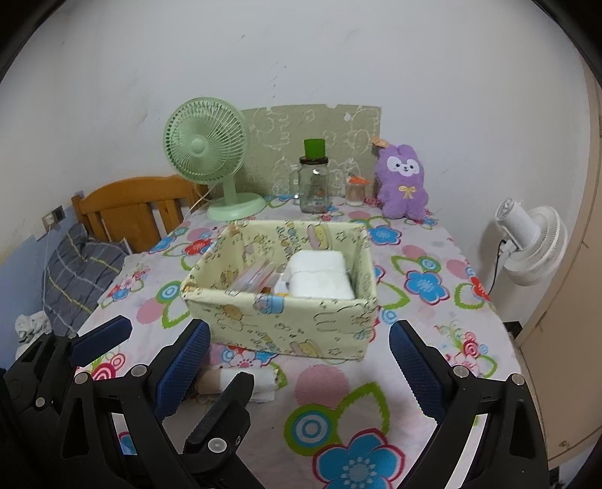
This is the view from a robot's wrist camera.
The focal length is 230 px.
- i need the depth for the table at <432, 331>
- 26.4 centimetres.
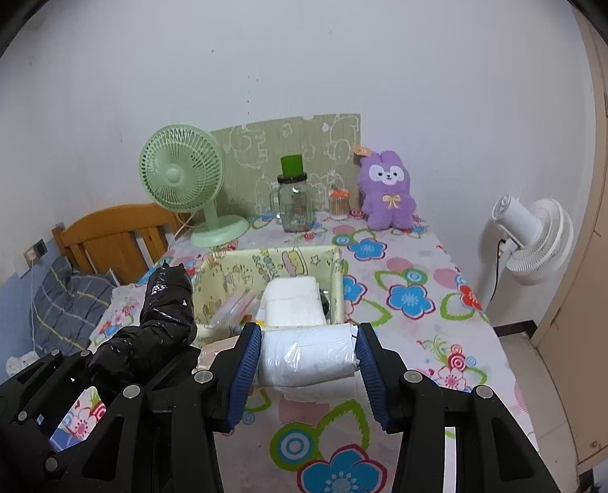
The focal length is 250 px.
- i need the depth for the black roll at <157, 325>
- 11.2 centimetres.
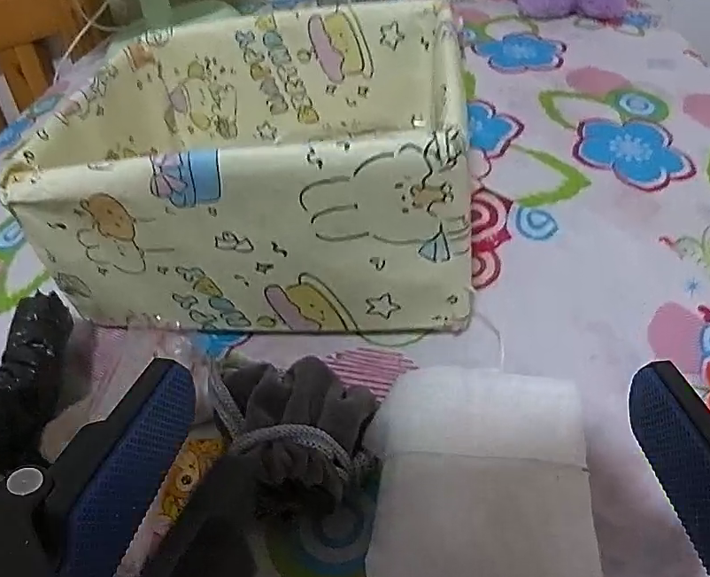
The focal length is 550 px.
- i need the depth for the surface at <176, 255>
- 21.2 centimetres.
